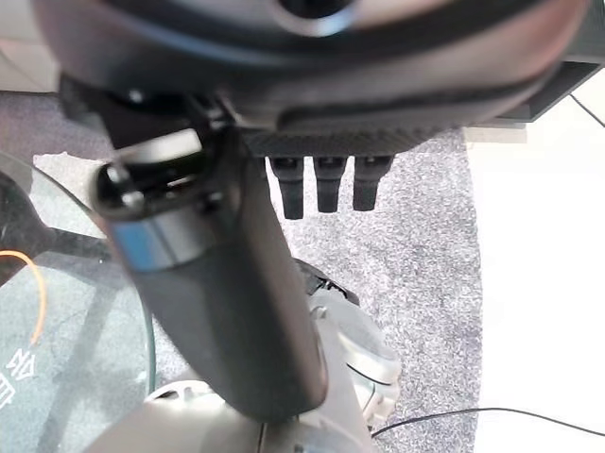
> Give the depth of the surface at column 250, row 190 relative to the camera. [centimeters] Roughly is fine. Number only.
7
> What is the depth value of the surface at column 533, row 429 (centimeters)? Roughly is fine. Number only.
53
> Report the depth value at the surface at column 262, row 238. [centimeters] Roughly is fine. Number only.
7
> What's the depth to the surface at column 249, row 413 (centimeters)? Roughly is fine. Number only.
8
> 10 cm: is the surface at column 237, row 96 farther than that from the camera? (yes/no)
no
